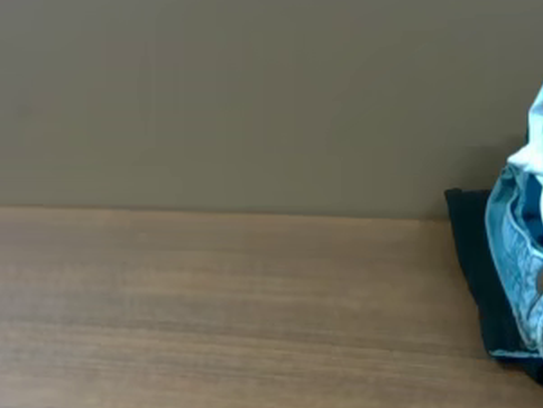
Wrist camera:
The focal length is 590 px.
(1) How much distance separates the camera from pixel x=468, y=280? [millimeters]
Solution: 468 mm
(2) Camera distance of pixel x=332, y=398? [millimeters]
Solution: 370 mm
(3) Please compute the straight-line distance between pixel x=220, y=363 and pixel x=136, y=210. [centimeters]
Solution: 32.3 cm
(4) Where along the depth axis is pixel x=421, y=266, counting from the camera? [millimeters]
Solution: 517 mm
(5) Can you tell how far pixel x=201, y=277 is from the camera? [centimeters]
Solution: 53.6 cm
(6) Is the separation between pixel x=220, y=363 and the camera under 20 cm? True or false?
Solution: false
